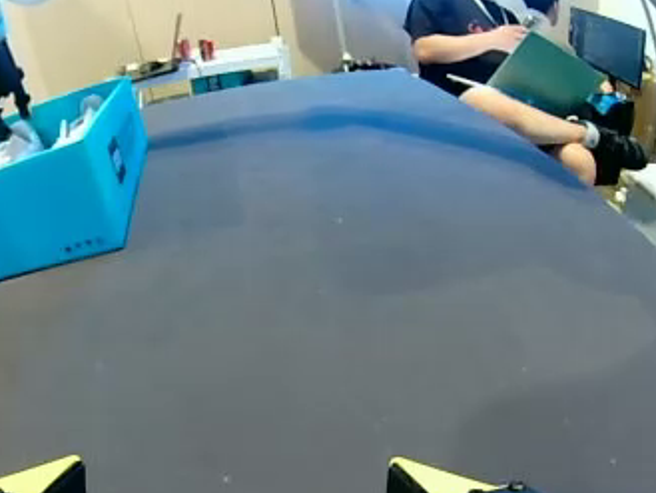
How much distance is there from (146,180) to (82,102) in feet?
0.629

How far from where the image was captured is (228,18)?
6.862ft

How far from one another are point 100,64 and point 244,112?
192.4cm

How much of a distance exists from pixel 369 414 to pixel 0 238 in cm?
43.3

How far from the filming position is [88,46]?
202.4cm

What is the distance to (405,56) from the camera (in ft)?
7.007

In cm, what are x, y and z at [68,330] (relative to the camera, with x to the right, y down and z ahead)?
(-24.1, 7.5, 33.6)

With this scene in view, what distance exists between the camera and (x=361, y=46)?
6.816 feet

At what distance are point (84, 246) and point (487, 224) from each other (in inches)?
17.99

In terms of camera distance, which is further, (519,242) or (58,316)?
(519,242)

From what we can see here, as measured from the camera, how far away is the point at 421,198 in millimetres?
504

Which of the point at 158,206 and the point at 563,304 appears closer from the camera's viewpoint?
the point at 563,304

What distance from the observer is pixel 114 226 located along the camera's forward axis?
42.9cm

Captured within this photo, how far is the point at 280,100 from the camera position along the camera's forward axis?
86.8 centimetres

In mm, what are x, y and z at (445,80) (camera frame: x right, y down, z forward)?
(438, -591, 1393)

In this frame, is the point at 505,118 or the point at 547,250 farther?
the point at 505,118

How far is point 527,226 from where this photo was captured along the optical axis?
1.490ft

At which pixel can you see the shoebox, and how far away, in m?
(34, 206), 0.373 m
